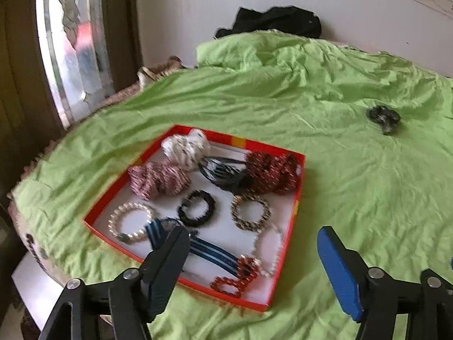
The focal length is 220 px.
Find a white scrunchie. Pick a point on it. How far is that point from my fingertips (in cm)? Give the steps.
Where the fingertips would meet: pixel (253, 228), depth ≈ 13.1 cm
White scrunchie: pixel (185, 145), depth ≈ 35.0 cm
Ahead = object depth - fingertip depth = 35.0 - 13.1 = 21.9 cm
Right of the fingertips ≈ -11.6 cm
Down from the fingertips ≈ -7.8 cm
Distance = √(ahead² + right² + down²) = √(21.9² + (-11.6)² + (-7.8)²) = 26.0 cm
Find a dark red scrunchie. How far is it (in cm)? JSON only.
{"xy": [273, 170], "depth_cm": 32.8}
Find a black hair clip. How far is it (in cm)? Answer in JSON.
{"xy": [220, 170], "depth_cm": 31.4}
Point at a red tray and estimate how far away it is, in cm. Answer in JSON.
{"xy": [293, 218], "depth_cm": 26.4}
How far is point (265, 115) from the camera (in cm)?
52.5
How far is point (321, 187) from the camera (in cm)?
34.9
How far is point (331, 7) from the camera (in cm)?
67.4
